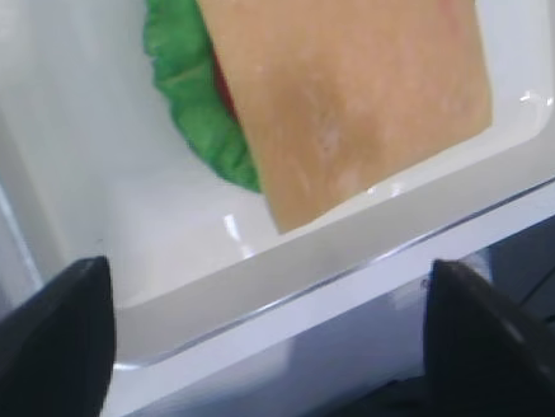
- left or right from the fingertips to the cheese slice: Right.
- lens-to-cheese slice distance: 18.3 centimeters.
